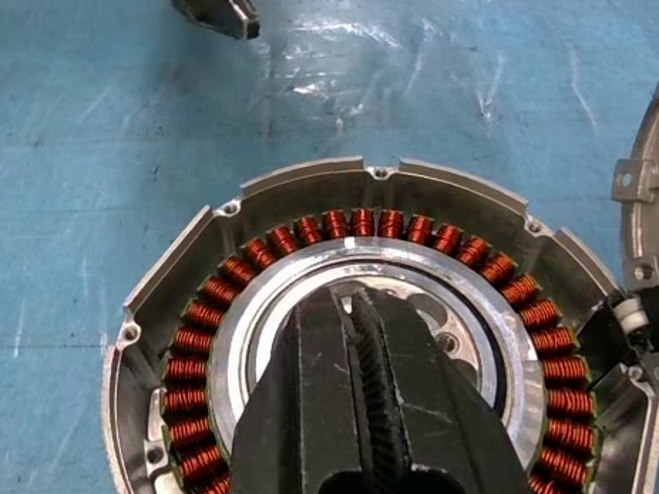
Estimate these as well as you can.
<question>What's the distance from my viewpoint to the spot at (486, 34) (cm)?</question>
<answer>About 22.7 centimetres.</answer>
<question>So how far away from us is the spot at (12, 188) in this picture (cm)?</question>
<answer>About 17.5 centimetres.</answer>
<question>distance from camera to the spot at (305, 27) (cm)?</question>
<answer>About 22.9 centimetres.</answer>
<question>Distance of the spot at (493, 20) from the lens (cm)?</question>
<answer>About 23.2 centimetres.</answer>
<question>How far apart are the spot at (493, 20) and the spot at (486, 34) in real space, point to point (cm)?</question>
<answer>About 1.0 centimetres.</answer>
